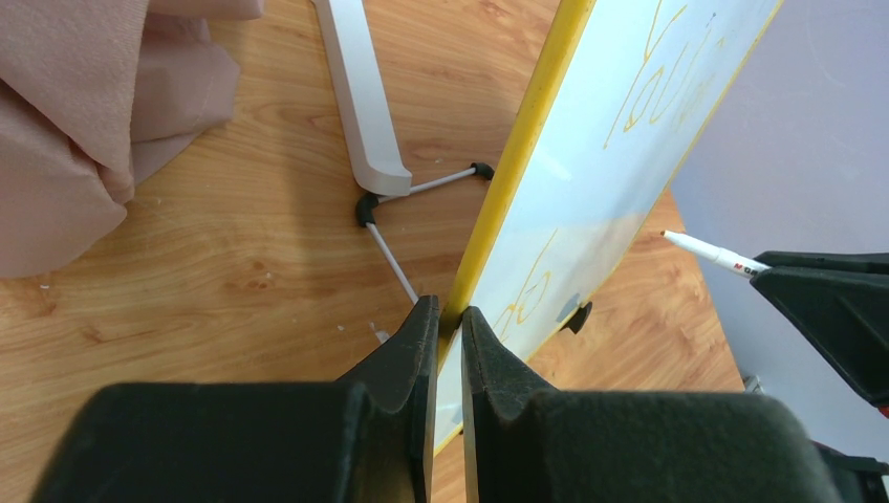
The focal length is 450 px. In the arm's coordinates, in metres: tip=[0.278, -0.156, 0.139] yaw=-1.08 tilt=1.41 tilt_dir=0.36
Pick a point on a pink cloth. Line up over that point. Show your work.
Pink cloth: pixel (118, 79)
Spot straight below the gripper: (450, 312)
Offset right in the image ~ -0.105 m
Offset up in the image ~ 0.038 m
Image right, in the arm's axes = (cos(yaw), sin(yaw)) = (cos(-1.08), sin(-1.08)) = (0.471, -0.882)
Image up, in the arm's axes = (-sin(yaw), cos(yaw)) = (0.882, 0.471)
Move = offset right * image right + offset up * image up = -0.105 * (0.471, -0.882) + 0.038 * (0.882, 0.471) = (-0.016, 0.111) m
New position = tip + move = (0.278, -0.156) + (-0.016, 0.111) = (0.262, -0.045) m
Length of the move = sqrt((-0.016)**2 + 0.111**2) = 0.112 m
Already lined up (within 0.02 m)? 0.112 >= 0.02, so no
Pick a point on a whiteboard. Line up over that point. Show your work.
Whiteboard: pixel (643, 58)
Spot straight below the gripper: (450, 312)
Offset right in the image ~ 0.017 m
Offset up in the image ~ 0.069 m
Image right, in the arm's axes = (cos(yaw), sin(yaw)) = (cos(-1.08), sin(-1.08)) = (0.471, -0.882)
Image up, in the arm's axes = (-sin(yaw), cos(yaw)) = (0.882, 0.471)
Move = offset right * image right + offset up * image up = 0.017 * (0.471, -0.882) + 0.069 * (0.882, 0.471) = (0.069, 0.018) m
New position = tip + move = (0.278, -0.156) + (0.069, 0.018) = (0.347, -0.138) m
Length of the move = sqrt(0.069**2 + 0.018**2) = 0.071 m
Already lined up (within 0.02 m)? 0.071 >= 0.02, so no
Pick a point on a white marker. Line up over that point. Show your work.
White marker: pixel (723, 257)
Spot straight below the gripper: (450, 312)
Offset right in the image ~ 0.156 m
Offset up in the image ~ 0.062 m
Image right, in the arm's axes = (cos(yaw), sin(yaw)) = (cos(-1.08), sin(-1.08)) = (0.471, -0.882)
Image up, in the arm's axes = (-sin(yaw), cos(yaw)) = (0.882, 0.471)
Move = offset right * image right + offset up * image up = 0.156 * (0.471, -0.882) + 0.062 * (0.882, 0.471) = (0.128, -0.108) m
New position = tip + move = (0.278, -0.156) + (0.128, -0.108) = (0.406, -0.264) m
Length of the move = sqrt(0.128**2 + (-0.108)**2) = 0.167 m
Already lined up (within 0.02 m)? 0.167 >= 0.02, so no
